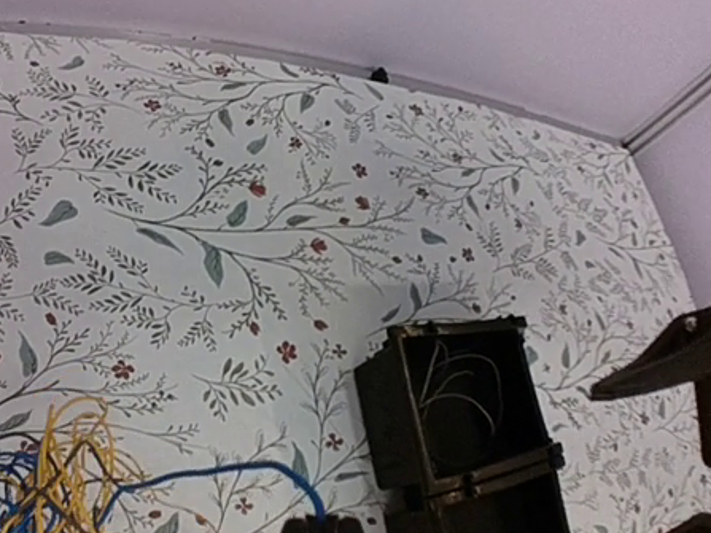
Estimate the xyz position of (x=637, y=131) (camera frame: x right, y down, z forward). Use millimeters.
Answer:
(532, -251, 909)

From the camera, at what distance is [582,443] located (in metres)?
0.524

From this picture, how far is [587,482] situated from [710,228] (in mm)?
554

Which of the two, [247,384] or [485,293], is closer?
[247,384]

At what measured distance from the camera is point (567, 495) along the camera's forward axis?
48.4cm

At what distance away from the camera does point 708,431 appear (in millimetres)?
199

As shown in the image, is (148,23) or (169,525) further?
(148,23)

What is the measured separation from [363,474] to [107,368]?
0.208 metres

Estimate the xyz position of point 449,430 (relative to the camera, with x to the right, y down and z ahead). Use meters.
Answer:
(0.082, 0.141, 0.450)

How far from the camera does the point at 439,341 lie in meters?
0.408

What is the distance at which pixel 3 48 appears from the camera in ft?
1.336

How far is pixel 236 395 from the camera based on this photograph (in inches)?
15.07

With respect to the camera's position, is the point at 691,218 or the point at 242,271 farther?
the point at 691,218

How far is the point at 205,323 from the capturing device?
396 millimetres

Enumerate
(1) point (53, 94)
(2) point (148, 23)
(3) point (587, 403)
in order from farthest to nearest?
1. (3) point (587, 403)
2. (2) point (148, 23)
3. (1) point (53, 94)

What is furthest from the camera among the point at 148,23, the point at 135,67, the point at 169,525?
the point at 148,23

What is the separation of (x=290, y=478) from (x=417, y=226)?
28.4cm

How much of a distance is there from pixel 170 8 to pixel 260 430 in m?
0.423

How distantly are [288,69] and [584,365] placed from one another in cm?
46.7

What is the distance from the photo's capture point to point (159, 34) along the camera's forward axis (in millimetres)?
521

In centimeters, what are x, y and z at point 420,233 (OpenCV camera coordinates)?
(6.6, -3.3, 54.3)

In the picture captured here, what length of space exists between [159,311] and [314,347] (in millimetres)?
126

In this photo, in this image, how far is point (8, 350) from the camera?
0.316 m
